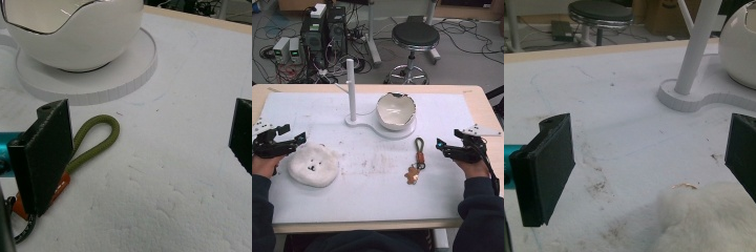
Under 5 inches from the camera, the keychain near column 91, row 139?
a: No b: Yes
a

Please report the distance between the lens and the spot at column 46, row 94.
a: 4.2 inches b: 9.1 inches c: 1.9 inches
b

Please report the distance between the lens and the spot at column 126, row 241.
a: 5.7 inches b: 3.8 inches
a

How far does the keychain near column 91, row 139 sit from the spot at column 95, row 28?
a: 3.6 inches b: 1.7 inches
a

I'm checking: the spot at column 179, row 21 further than 9.2 inches from the camera?
a: Yes b: No
a

camera to the spot at column 95, row 28 distance pls
a: 4.3 inches b: 7.4 inches c: 2.5 inches
b

